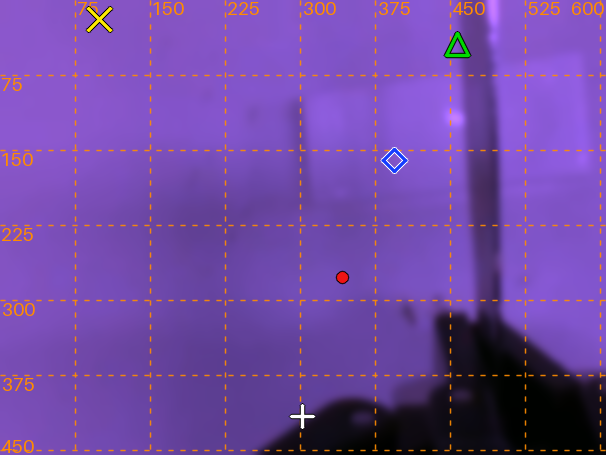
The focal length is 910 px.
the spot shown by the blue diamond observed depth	236 millimetres
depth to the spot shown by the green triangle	239 millimetres
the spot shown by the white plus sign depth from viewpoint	253 millimetres
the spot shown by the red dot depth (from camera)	248 millimetres
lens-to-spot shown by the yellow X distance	265 millimetres
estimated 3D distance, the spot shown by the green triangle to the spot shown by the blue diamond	35 millimetres
